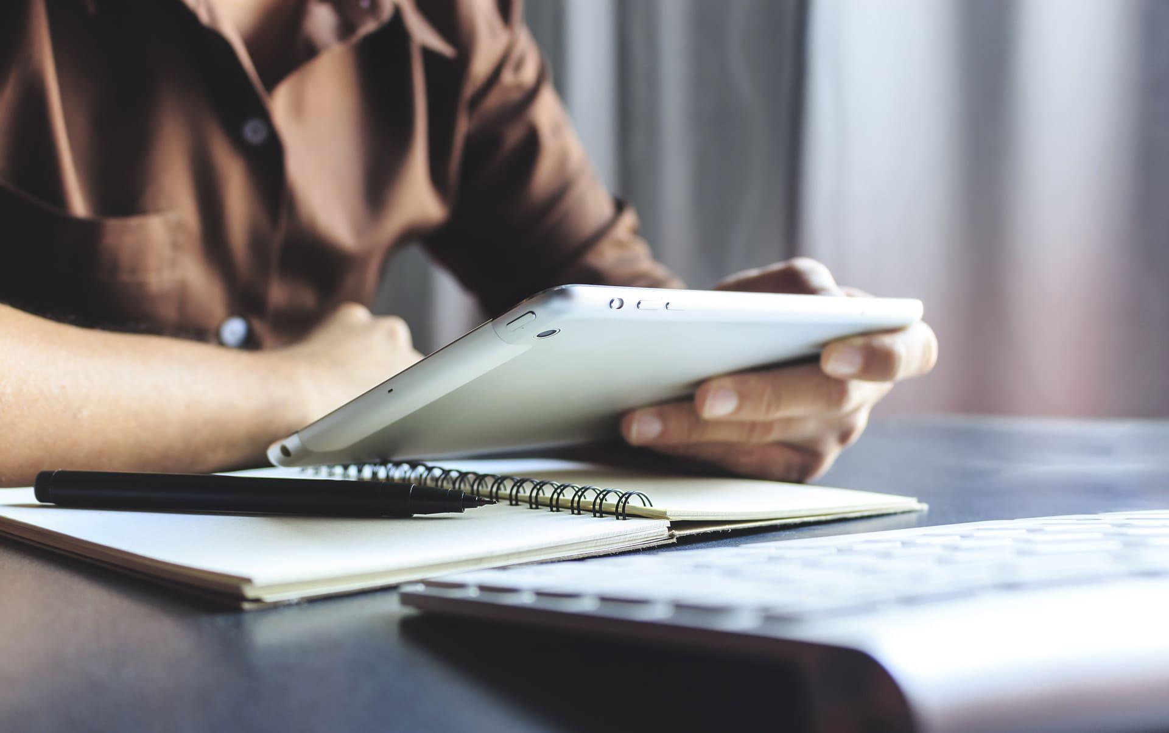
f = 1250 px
the black pen at 248,492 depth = 34.7 centimetres.
d(the spiral binding wire at 489,485, the black pen at 248,492) = 7.7 centimetres.
width across the black pen at 248,492 = 0.9 centimetres.
the black pen at 248,492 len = 12.8 centimetres.
